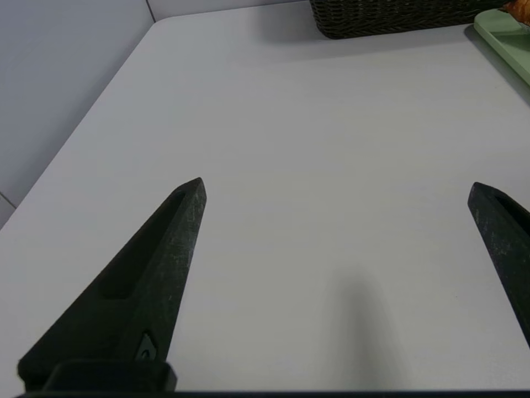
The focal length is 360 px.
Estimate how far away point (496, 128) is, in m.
0.282
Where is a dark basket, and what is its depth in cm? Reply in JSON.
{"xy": [349, 18], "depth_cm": 41.1}
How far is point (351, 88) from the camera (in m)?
0.349
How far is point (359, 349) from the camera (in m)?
0.174
